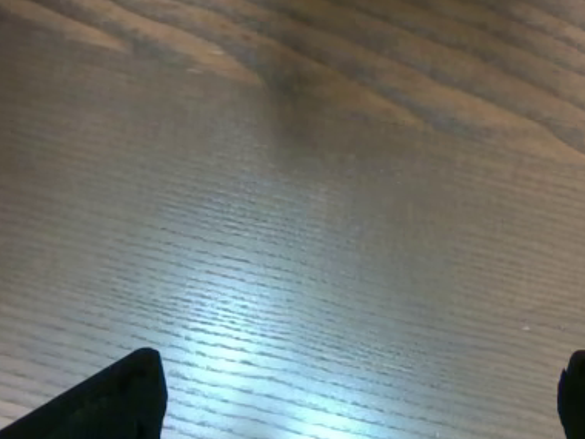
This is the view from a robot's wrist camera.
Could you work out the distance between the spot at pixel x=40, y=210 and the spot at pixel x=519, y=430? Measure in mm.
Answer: 250 mm
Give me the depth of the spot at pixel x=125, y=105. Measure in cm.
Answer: 22.9 cm
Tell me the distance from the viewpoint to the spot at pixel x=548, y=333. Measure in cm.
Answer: 23.3 cm
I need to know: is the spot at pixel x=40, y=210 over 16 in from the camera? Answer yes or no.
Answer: No
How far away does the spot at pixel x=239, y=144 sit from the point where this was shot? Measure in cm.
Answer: 22.8 cm
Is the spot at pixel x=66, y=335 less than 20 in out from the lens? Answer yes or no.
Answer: Yes
